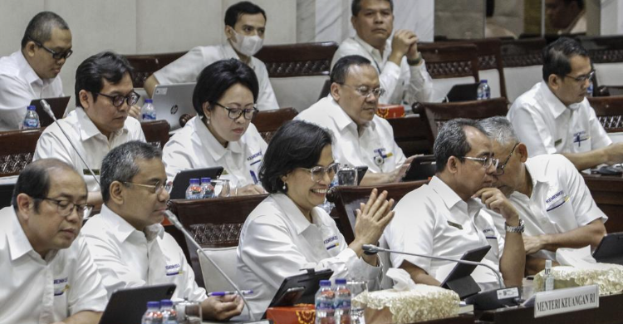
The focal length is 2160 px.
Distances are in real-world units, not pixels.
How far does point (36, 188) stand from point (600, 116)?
24.8ft

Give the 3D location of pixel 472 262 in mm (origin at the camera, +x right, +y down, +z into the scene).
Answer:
(499, 313, 6699)

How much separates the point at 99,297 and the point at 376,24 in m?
7.99

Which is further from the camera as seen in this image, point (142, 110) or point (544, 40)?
point (544, 40)

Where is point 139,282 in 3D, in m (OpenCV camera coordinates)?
(-0.55, 0.38, 6.86)

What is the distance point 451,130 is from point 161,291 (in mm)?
2529

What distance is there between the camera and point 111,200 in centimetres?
703

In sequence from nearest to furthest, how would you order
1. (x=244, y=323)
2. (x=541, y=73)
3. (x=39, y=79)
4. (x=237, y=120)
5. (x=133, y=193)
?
1. (x=244, y=323)
2. (x=133, y=193)
3. (x=237, y=120)
4. (x=39, y=79)
5. (x=541, y=73)

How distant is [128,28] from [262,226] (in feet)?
22.4

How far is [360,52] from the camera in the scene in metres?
14.1

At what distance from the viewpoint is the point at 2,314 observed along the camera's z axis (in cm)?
623

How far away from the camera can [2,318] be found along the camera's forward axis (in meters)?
6.21

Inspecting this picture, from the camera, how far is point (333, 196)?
8.01m

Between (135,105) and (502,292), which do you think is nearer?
(502,292)

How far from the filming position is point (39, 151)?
367 inches

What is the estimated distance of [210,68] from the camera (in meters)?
10.3

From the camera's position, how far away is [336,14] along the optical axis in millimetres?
16000

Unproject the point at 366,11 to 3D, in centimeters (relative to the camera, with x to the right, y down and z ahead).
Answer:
(37, -100, 1432)

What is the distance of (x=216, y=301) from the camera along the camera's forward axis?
6.57 meters

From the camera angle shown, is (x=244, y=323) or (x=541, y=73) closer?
(x=244, y=323)

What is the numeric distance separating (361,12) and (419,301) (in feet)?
27.5

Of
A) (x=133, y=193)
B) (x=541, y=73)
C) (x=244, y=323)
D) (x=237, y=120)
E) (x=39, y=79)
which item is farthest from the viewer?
(x=541, y=73)

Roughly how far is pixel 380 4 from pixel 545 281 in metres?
7.44
